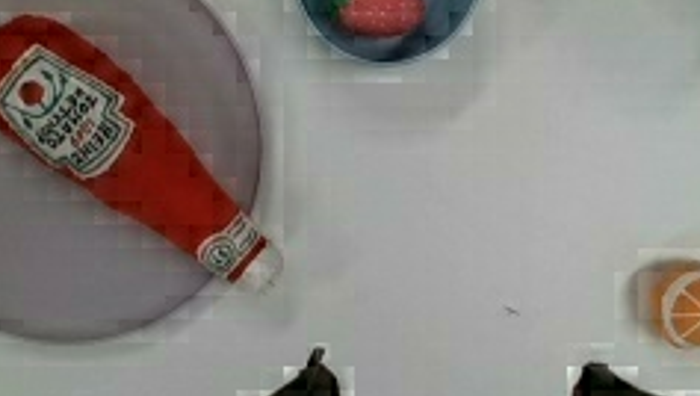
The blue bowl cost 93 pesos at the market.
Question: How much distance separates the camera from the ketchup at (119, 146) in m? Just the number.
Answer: 0.509

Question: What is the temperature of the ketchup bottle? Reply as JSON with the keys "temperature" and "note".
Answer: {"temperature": null, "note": "The photo can't show how warm or cold the bottle is."}

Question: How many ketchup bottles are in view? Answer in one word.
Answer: One

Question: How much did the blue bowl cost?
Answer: The blue bowl cost 93 pesos.

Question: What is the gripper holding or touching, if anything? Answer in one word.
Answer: Nothing

